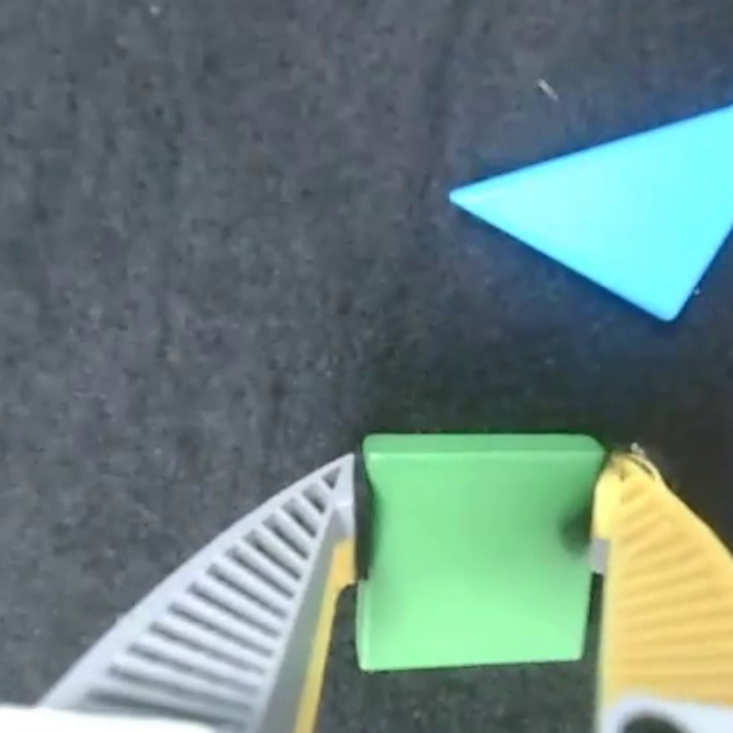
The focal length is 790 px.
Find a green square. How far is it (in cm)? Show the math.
Position in the image: (480, 576)
Endpoints: (371, 551), (585, 551)
Size in pixels = 585 − 371 = 214 px
Actual size ≈ 3.2 cm
Distance from the camera = focal length × actual size / size in pixels = 790 × 3.2 / 214 = 11.8 cm
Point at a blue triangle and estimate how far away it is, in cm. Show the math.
Position in the image: (635, 212)
Endpoints: (631, 137), (682, 308)
Size in pixels = √((682 − 631)² + (308 − 137)²) = 178 px
Actual size ≈ 2.4 cm
Distance from the camera = focal length × actual size / size in pixels = 790 × 2.4 / 178 = 10.7 cm
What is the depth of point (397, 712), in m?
0.13
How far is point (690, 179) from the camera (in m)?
0.10
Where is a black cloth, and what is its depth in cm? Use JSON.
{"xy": [177, 261], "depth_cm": 11.1}
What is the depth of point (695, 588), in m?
0.10
